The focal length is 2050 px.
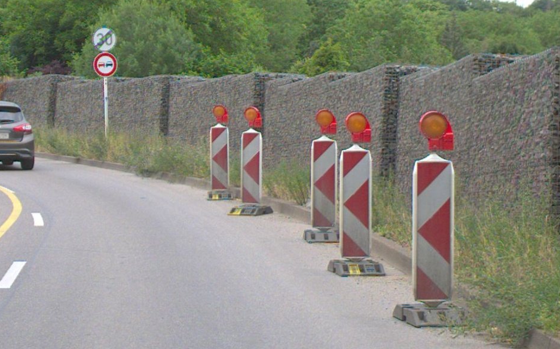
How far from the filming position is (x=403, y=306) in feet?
54.8

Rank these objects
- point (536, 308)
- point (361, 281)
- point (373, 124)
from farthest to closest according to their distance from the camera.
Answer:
point (373, 124)
point (361, 281)
point (536, 308)

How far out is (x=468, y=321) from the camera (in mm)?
14485

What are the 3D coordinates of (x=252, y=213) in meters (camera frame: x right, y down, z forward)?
(-0.39, 0.56, 29.19)

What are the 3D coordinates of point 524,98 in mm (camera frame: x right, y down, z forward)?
(2427, -757, 20453)

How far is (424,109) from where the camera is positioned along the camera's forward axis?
27.7 m

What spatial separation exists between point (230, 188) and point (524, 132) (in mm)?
13606

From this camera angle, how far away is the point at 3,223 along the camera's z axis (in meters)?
26.8

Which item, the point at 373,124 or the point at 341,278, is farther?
the point at 373,124

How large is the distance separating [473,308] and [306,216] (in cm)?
1246

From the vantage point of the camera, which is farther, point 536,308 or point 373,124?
point 373,124

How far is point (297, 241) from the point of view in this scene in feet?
79.2

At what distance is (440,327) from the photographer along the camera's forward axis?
48.5ft

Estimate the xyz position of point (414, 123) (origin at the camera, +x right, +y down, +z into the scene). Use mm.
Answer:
(1846, -691, 28184)

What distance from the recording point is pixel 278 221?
92.9 feet

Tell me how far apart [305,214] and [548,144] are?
10.4 m

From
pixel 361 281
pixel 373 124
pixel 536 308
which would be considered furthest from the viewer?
pixel 373 124

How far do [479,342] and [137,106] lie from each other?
37557 millimetres

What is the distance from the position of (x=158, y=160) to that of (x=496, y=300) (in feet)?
93.4

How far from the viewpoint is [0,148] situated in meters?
43.6

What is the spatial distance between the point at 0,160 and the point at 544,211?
28591mm

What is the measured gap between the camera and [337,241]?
78.2 ft
